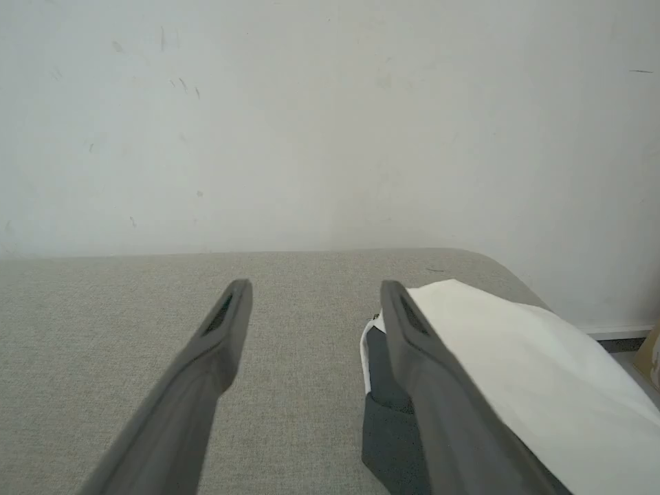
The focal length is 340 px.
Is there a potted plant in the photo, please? No, there isn't.
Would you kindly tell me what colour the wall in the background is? The wall is white.
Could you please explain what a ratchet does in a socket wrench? A ratchet lets the wrench turn a fastener in one direction while swinging back freely in the other.
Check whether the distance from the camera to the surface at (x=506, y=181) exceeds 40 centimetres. yes
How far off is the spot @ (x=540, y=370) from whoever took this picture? approx. 22.7 centimetres
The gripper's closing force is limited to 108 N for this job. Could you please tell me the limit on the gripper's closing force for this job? The gripper's closing force is limited to 108 N.
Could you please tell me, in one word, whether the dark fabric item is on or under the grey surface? On
